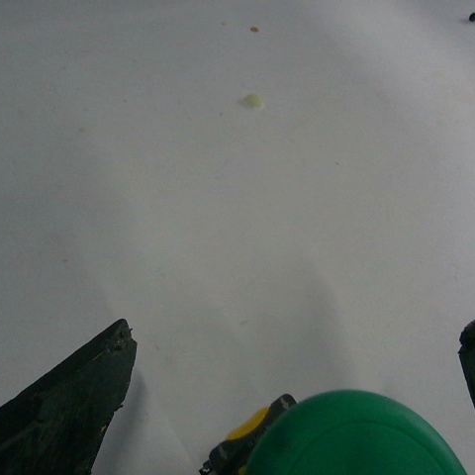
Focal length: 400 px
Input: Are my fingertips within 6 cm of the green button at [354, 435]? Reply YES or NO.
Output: YES
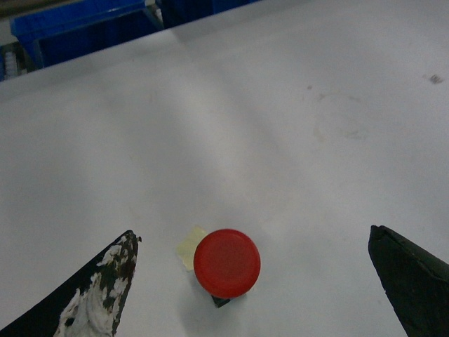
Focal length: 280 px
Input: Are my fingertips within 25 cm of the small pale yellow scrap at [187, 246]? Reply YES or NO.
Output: YES
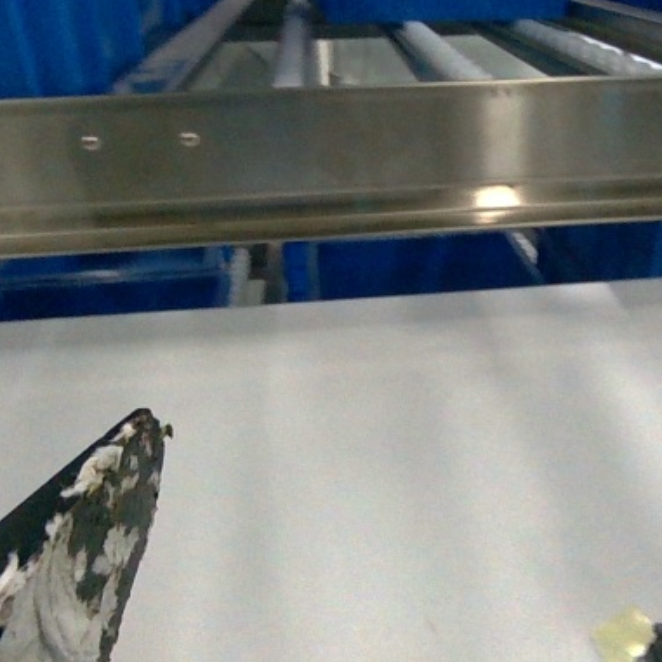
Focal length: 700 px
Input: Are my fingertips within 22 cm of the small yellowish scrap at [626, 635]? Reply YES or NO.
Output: NO
